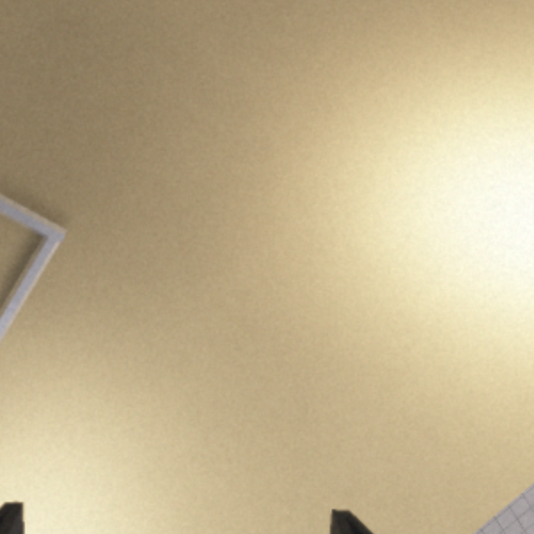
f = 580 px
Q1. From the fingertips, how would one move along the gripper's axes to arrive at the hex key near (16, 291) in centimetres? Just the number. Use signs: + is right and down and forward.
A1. (-4.4, -3.9, 3.9)

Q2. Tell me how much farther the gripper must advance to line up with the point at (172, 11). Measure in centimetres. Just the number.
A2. 5.5

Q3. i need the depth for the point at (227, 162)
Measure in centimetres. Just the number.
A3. 17.0

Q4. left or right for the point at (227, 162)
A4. right

